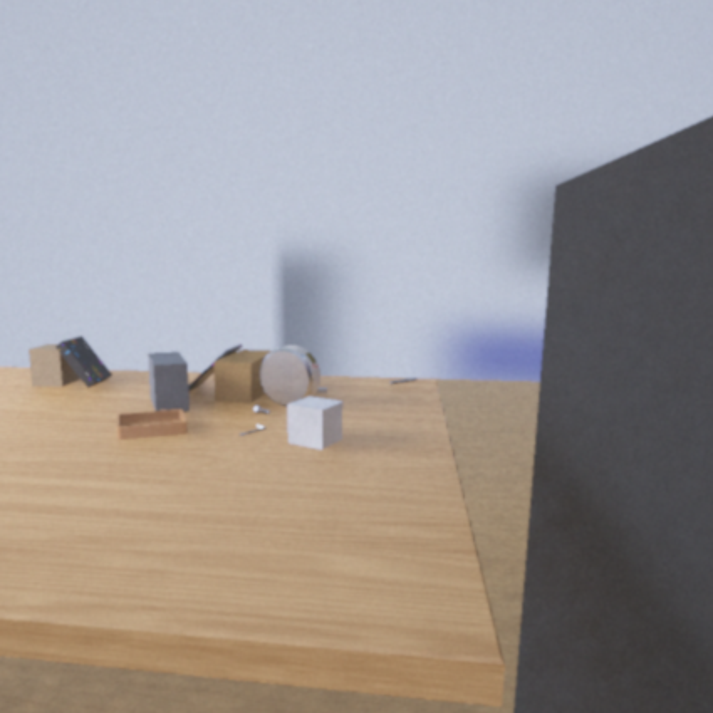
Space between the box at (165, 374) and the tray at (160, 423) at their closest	0.039 meters
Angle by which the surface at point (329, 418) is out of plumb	1 deg
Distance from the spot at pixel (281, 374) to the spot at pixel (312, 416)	0.195 meters
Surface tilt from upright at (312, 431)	0 deg
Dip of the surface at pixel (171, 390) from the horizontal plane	90 deg
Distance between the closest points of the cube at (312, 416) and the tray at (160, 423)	0.131 meters
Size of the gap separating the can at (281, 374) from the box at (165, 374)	0.105 meters
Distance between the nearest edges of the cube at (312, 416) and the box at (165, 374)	0.196 meters
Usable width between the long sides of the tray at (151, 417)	0.061 meters
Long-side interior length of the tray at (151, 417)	0.078 meters
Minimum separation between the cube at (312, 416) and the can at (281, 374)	0.113 meters
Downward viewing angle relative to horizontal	9 deg
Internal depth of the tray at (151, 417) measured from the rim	0.013 meters
